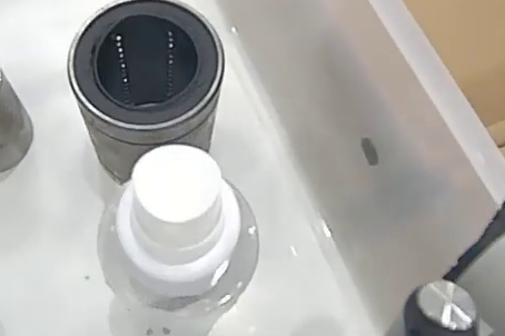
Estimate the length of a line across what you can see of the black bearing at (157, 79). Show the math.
True size ≈ 4.9 cm
Edge pixels: (79, 107), (223, 56)
Size in the image = √((223 - 79)² + (107 - 56)²) = 153 px
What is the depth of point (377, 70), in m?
0.156
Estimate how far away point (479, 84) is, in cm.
24.2
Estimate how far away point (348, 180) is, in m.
0.196
